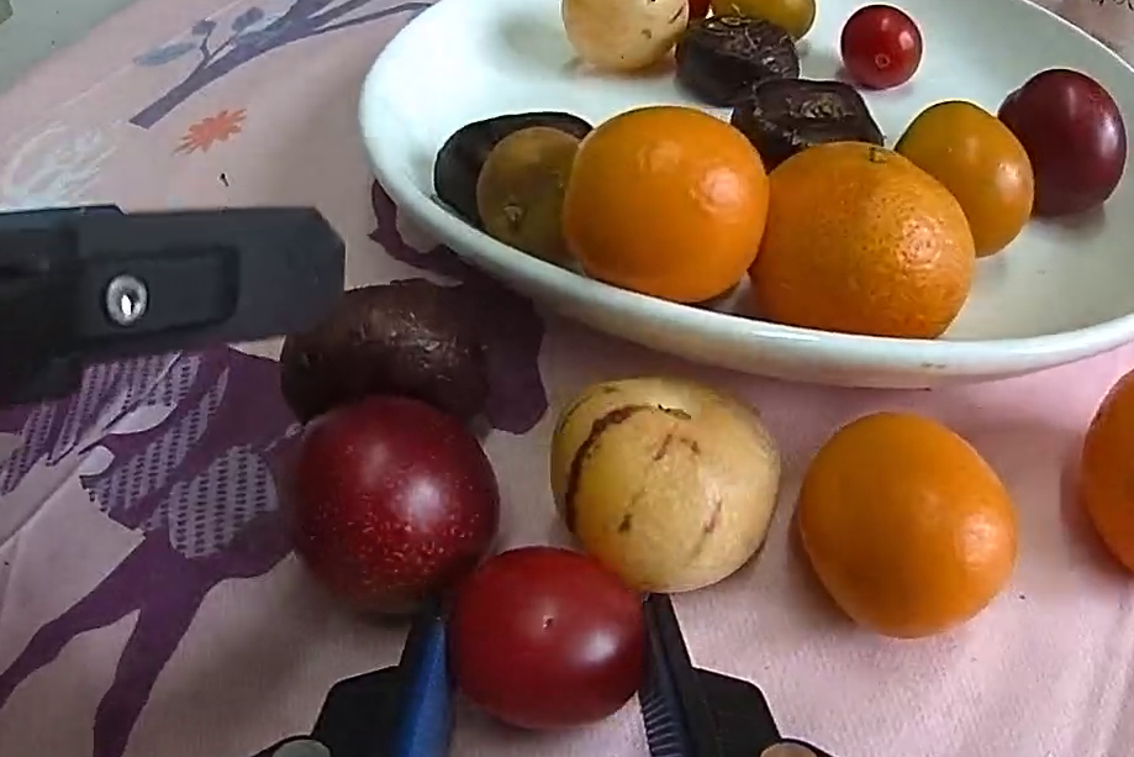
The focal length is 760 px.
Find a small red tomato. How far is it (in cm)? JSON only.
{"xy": [550, 637], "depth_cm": 10.8}
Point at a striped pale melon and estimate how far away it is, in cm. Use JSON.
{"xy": [668, 480], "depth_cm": 11.7}
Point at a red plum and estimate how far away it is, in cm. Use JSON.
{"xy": [396, 505], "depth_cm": 12.0}
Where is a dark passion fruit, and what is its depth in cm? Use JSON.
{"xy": [384, 351], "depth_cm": 13.4}
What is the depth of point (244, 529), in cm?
15.6
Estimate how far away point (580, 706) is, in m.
0.11
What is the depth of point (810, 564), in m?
0.13
